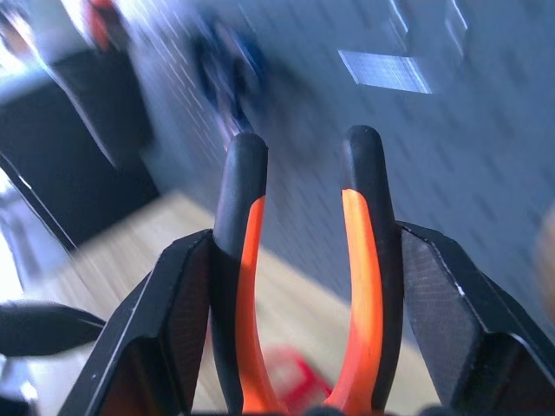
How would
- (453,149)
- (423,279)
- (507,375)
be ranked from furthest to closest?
1. (453,149)
2. (423,279)
3. (507,375)

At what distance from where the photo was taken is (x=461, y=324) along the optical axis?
0.065 meters

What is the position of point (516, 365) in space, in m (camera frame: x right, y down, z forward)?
(0.042, 0.027, 0.058)

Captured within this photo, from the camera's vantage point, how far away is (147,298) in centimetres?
6.7

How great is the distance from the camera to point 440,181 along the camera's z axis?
215mm

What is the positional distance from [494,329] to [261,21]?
249 mm

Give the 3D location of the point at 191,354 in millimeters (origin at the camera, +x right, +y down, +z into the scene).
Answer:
(-17, 31, 73)

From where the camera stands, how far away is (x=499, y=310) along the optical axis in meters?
0.063

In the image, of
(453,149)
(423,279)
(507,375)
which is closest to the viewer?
(507,375)

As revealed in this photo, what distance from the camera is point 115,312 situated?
0.066 meters

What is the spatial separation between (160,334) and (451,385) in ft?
0.191

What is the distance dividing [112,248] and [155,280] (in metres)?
0.665

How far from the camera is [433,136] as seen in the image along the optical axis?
19.9cm

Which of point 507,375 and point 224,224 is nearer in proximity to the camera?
point 507,375

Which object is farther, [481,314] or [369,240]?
[369,240]

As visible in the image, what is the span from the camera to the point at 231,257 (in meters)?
0.088

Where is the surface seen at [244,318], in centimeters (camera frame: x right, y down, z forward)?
(-0.7, 2.7, 8.3)

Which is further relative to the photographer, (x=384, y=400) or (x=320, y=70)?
(x=320, y=70)

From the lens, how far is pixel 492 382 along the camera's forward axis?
0.062m

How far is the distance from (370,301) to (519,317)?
31 mm

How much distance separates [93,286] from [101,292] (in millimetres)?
32

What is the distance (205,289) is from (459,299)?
5.6 centimetres

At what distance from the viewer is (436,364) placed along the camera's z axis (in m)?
0.073
